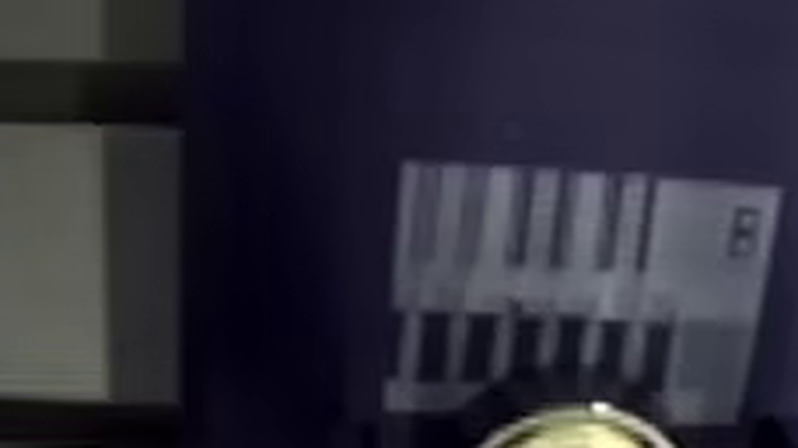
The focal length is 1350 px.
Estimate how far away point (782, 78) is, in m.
0.162
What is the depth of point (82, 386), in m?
0.189
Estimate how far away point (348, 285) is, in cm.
17.5
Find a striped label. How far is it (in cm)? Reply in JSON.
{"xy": [572, 267], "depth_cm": 17.3}
